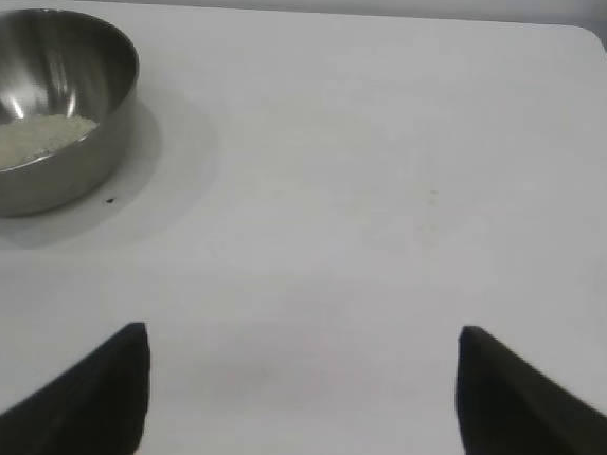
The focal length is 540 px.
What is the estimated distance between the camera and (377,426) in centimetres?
33.1

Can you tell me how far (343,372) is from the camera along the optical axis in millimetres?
353

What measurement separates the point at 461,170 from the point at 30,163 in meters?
0.339

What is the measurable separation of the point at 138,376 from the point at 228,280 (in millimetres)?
288

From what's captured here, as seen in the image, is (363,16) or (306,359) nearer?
(306,359)

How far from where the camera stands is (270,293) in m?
0.391

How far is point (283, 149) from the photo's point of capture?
0.491m

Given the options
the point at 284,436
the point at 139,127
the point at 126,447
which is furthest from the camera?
the point at 139,127

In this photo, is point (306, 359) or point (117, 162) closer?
point (306, 359)

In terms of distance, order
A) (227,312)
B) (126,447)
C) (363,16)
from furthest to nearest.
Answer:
(363,16) → (227,312) → (126,447)

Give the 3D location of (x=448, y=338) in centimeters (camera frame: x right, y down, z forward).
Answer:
(9.8, 7.5, 37.0)

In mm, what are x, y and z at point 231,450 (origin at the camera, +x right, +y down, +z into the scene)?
(-42, 131, 322)

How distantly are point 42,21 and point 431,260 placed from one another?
0.397 m

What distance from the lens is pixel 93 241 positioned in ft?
1.381

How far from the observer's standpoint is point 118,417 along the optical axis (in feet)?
0.336

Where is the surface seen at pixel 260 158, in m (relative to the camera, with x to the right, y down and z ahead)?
(-0.039, -0.062, 0.484)

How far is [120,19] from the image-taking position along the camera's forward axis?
0.632 metres

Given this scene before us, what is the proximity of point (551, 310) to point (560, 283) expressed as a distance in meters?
0.027

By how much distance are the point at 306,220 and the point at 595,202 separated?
24.0 centimetres

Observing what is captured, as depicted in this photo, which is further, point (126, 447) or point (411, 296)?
point (411, 296)

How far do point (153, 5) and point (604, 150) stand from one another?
0.525 metres

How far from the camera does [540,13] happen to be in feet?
2.152

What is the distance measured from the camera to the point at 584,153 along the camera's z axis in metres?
0.490
